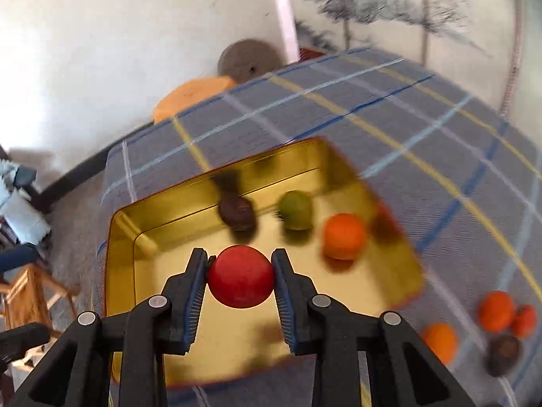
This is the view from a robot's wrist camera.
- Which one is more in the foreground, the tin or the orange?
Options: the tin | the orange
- the orange
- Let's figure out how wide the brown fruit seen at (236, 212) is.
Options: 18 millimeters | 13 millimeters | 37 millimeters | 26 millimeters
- 37 millimeters
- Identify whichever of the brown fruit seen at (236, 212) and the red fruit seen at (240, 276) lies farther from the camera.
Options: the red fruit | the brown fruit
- the brown fruit
